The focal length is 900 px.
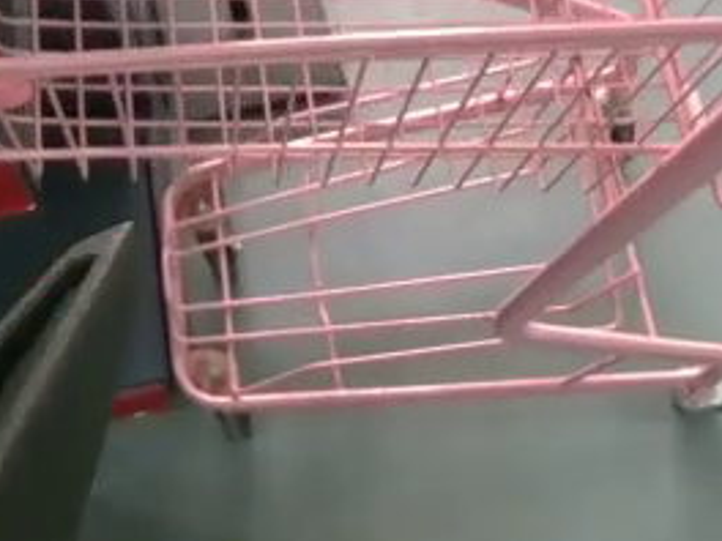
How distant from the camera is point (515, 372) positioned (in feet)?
3.43

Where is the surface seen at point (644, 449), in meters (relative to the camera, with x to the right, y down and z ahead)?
(0.331, 0.211, 1.028)

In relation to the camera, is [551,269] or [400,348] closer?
[551,269]

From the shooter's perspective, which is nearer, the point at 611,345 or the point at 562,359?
the point at 611,345

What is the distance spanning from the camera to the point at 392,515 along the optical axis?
3.329 ft

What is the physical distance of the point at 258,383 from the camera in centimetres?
103.8

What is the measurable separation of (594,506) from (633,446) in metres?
0.08

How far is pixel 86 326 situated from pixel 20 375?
0.033ft

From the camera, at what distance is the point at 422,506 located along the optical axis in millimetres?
1017

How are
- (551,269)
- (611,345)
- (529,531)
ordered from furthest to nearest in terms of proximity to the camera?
(529,531) > (611,345) > (551,269)

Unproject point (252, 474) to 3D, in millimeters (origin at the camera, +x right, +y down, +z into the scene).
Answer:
(-121, 235, 1035)

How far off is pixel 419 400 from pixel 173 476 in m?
0.30

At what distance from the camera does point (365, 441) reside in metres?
1.04

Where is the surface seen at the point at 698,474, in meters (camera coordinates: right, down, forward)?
(0.393, 0.238, 1.017)

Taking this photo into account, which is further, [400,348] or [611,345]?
[400,348]

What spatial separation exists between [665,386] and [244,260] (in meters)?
0.51

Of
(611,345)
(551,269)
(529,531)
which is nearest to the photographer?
(551,269)

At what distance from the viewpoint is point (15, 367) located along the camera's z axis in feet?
0.30

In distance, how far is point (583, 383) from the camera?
95.1 cm

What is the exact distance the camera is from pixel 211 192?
1.08 m

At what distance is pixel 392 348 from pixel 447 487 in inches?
6.76

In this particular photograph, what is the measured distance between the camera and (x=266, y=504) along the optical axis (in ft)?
3.36

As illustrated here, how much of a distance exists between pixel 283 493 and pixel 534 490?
28.7 cm
